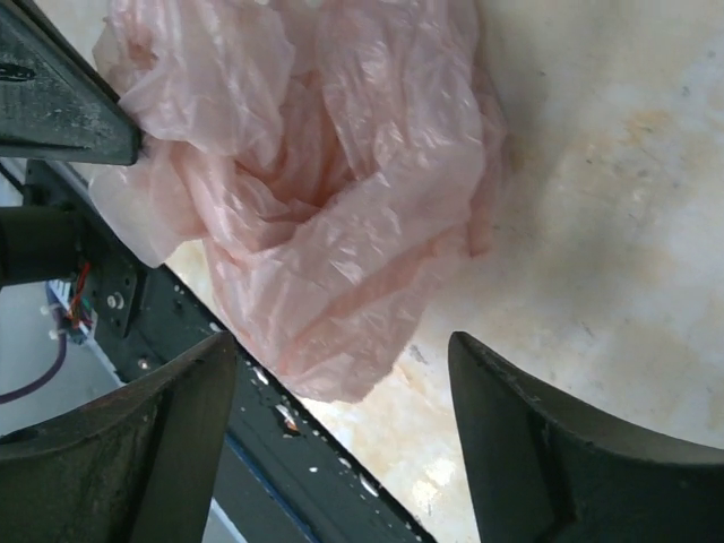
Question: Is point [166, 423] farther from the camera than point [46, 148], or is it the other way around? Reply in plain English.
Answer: Ranking point [166, 423] and point [46, 148] by depth, the farther comes out as point [46, 148].

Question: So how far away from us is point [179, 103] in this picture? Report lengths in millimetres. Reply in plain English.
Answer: Point [179, 103] is at a depth of 144 millimeters.

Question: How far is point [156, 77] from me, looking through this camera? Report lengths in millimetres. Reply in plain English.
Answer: The distance between the camera and point [156, 77] comes out to 146 millimeters.

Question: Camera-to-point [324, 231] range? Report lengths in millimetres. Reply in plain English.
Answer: The estimated depth of point [324, 231] from the camera is 153 millimeters.

